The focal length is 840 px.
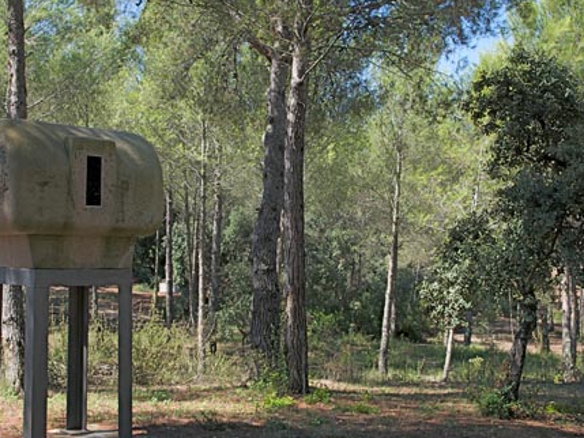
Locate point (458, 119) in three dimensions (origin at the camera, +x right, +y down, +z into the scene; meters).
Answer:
(2.60, -1.57, 13.08)

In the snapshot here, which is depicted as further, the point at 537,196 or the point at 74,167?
the point at 537,196

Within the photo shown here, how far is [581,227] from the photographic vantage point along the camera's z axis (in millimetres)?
9898

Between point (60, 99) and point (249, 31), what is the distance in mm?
8580

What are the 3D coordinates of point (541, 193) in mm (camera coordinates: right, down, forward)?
(2909, -295, 9742)

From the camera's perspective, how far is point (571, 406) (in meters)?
11.2

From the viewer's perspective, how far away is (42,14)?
1788 centimetres

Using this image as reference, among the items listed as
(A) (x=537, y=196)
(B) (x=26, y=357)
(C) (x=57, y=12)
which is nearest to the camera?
(B) (x=26, y=357)

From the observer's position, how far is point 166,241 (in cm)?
2558

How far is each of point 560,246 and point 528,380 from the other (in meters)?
6.55

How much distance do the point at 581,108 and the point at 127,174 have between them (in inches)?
231

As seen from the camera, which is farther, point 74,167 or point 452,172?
point 452,172

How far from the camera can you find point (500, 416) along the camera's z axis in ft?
34.3

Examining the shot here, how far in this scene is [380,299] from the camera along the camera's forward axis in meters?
30.0

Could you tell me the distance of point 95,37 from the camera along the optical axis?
19.2 m

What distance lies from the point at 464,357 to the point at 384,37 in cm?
1703

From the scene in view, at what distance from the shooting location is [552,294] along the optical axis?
11745 mm

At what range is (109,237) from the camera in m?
7.45

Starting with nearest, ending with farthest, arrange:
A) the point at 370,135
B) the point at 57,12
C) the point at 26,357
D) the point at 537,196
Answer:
1. the point at 26,357
2. the point at 537,196
3. the point at 57,12
4. the point at 370,135

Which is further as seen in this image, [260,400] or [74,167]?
[260,400]

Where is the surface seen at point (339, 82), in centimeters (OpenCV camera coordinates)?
(78, -225, 1375)

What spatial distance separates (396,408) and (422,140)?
31.0 feet

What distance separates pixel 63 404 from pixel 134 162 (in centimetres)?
403
